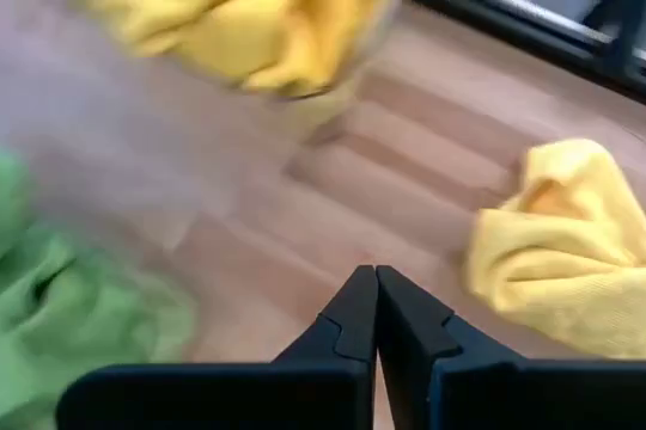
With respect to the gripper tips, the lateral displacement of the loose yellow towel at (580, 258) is 0.147 meters right.
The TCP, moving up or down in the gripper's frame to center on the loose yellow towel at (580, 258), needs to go 0.060 meters down.
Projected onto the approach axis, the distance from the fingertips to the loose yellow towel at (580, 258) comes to 0.133 meters.
